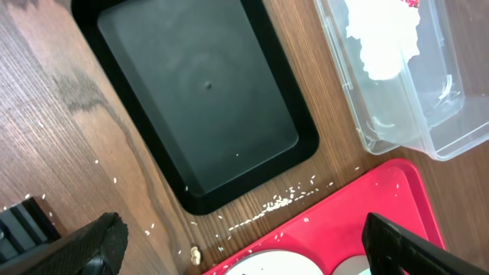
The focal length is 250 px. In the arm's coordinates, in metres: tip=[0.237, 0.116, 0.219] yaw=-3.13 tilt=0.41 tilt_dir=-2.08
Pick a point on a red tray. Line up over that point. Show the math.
Red tray: pixel (322, 234)
Spot straight below the gripper: (206, 145)
Gap right in the image ≈ 0.173 m
Gap up in the image ≈ -0.138 m
Image right, in the arm's axes = (cos(yaw), sin(yaw)) = (cos(-3.13), sin(-3.13)) = (-1.000, -0.012)
Image up, in the arm's axes = (-sin(yaw), cos(yaw)) = (0.012, -1.000)
Move = gap right · image right + gap up · image up = 0.173 · (-1.000, -0.012) + (-0.138) · (0.012, -1.000) = (-0.175, 0.136) m
Target = tip + move = (0.237, 0.116) + (-0.175, 0.136) = (0.062, 0.252) m
Distance to move = √((-0.175)² + 0.136²) = 0.222 m
Lined up before moving (within 0.02 m)? 0.222 ≥ 0.02, so no
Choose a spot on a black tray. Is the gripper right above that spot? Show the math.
Black tray: pixel (189, 53)
Spot straight below the gripper: (206, 145)
Gap right in the image ≈ -0.021 m
Gap up in the image ≈ 0.115 m
Image right, in the arm's axes = (cos(yaw), sin(yaw)) = (cos(-3.13), sin(-3.13)) = (-1.000, -0.012)
Image up, in the arm's axes = (-sin(yaw), cos(yaw)) = (0.012, -1.000)
Move = gap right · image right + gap up · image up = -0.021 · (-1.000, -0.012) + 0.115 · (0.012, -1.000) = (0.022, -0.115) m
Target = tip + move = (0.237, 0.116) + (0.022, -0.115) = (0.259, 0.001) m
Distance to move = √(0.022² + (-0.115)²) = 0.117 m
Lined up (within 0.02 m)? 0.117 ≥ 0.02, so no
